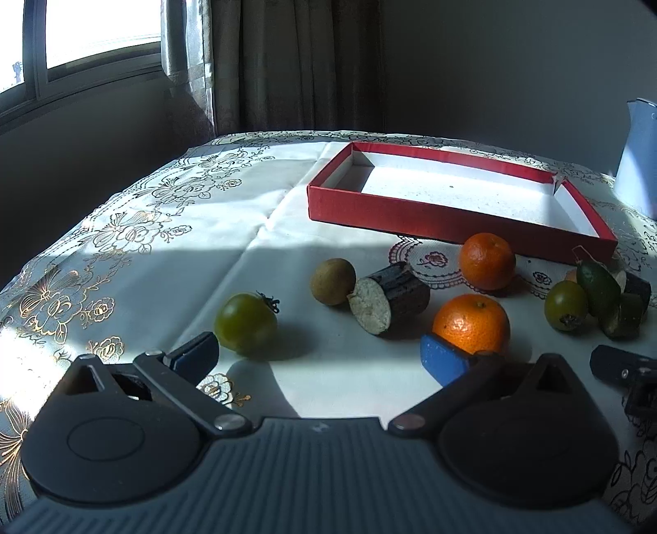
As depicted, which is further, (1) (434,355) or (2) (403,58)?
(2) (403,58)

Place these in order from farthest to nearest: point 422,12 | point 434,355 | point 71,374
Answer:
point 422,12
point 434,355
point 71,374

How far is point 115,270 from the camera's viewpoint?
0.762ft

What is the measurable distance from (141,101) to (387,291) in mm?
829

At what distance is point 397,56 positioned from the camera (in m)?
1.077

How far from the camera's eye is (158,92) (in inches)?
25.94

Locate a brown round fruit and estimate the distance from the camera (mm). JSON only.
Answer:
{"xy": [332, 281], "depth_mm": 184}

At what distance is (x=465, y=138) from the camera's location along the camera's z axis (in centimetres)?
112.7

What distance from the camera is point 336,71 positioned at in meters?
0.981

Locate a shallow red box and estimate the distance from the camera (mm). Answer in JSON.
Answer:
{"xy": [431, 216], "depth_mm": 243}

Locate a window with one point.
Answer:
(82, 37)

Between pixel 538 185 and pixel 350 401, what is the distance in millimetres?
373

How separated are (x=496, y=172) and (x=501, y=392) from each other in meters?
0.346

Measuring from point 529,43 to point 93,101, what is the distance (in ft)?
5.016

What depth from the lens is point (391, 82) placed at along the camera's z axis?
45.18 inches

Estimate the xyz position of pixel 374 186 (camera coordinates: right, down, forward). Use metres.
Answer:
(0.063, -0.087, 0.348)

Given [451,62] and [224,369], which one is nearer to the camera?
[224,369]

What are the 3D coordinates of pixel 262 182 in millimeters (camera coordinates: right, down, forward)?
(-74, -99, 376)

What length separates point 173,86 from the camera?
0.635m

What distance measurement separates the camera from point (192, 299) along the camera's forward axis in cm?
20.2
